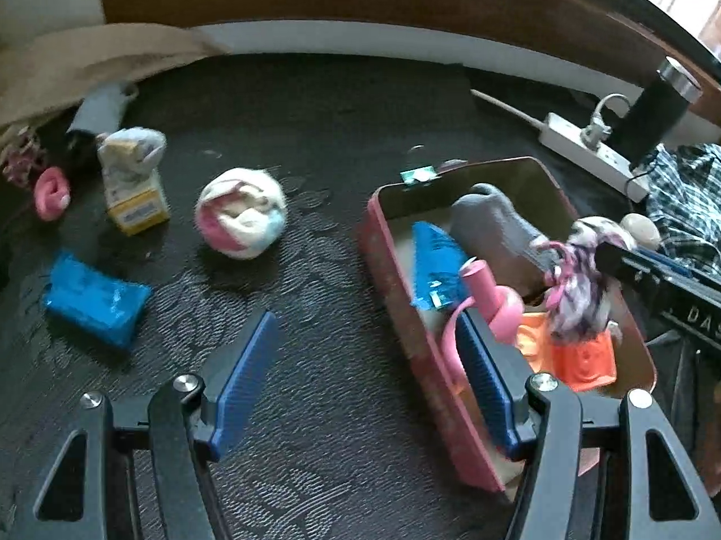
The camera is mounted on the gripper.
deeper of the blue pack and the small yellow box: The small yellow box
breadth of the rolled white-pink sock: 7.0 cm
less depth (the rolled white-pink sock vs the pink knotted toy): The pink knotted toy
